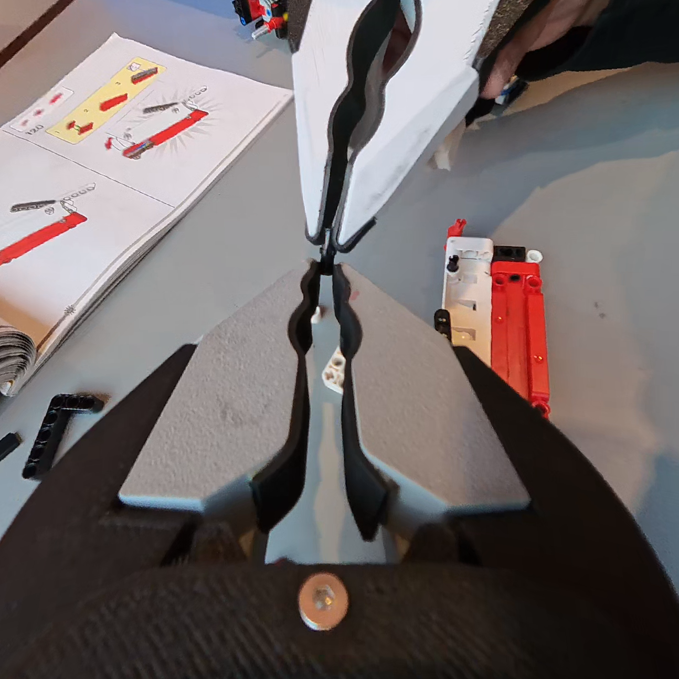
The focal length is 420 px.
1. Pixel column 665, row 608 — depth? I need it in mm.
roughly 57 millimeters
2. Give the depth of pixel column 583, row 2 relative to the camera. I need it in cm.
roughly 17.2 centimeters
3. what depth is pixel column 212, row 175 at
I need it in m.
roughly 0.272 meters
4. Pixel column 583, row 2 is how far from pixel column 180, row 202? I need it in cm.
roughly 23.3 centimeters
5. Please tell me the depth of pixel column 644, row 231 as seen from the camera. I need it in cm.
roughly 23.2 centimeters
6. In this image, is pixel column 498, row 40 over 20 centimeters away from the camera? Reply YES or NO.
NO
